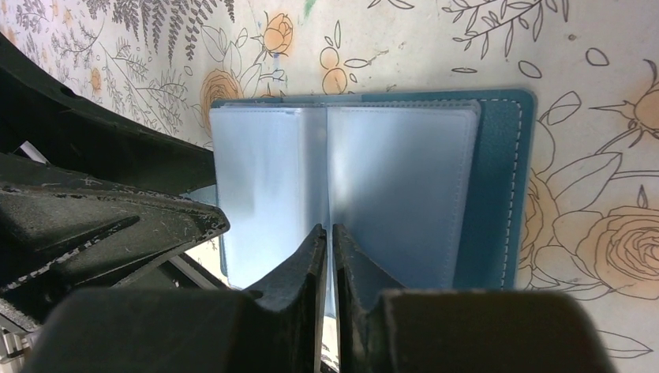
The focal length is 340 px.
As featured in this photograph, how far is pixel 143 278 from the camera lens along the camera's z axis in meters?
0.293

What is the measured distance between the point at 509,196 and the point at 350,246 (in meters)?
0.053

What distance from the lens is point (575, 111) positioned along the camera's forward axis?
94 millimetres

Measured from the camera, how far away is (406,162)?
0.118 m

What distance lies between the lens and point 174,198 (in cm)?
14.0

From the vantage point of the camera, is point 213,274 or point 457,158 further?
point 213,274

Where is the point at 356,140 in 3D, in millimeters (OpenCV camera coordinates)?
(10, -17, 130)

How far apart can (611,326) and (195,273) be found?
0.774 feet

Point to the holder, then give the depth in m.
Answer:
[404, 174], 0.119 m

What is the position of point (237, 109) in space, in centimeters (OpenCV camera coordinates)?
(-4.2, -3.5, 15.8)

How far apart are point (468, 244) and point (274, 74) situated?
0.113 metres

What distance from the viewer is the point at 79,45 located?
0.296 m

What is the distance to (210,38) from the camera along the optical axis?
0.607 ft

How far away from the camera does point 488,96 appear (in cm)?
10.6

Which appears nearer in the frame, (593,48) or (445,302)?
(445,302)

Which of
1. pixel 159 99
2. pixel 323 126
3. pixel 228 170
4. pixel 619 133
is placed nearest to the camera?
pixel 619 133

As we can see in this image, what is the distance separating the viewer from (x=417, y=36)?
0.384 ft

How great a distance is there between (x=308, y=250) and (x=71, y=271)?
0.104 m
